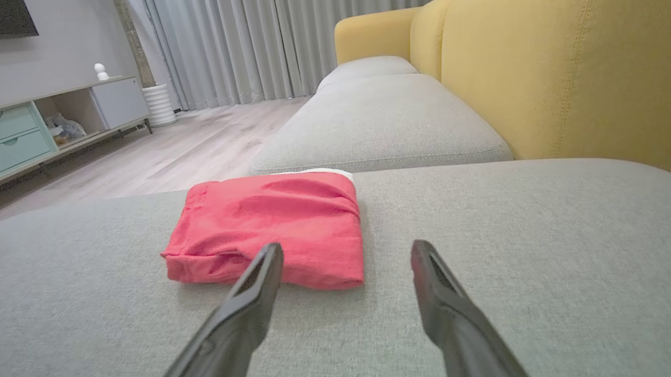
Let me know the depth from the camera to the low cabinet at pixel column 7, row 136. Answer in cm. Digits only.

177.7

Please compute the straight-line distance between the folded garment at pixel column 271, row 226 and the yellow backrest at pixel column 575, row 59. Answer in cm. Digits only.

53.7

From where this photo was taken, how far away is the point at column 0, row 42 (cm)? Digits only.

210.7

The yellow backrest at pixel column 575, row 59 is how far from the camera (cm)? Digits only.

49.7

